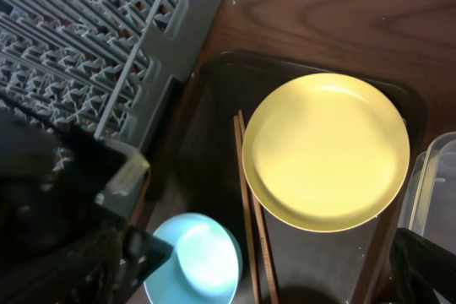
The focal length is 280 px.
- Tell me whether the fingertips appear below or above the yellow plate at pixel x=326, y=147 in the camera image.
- Below.
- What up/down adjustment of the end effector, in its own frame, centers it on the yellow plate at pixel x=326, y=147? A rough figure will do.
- 63 millimetres down.
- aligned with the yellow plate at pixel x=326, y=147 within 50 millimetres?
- No.
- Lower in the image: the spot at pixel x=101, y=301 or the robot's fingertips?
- The spot at pixel x=101, y=301.
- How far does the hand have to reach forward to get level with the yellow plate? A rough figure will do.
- Around 232 millimetres.
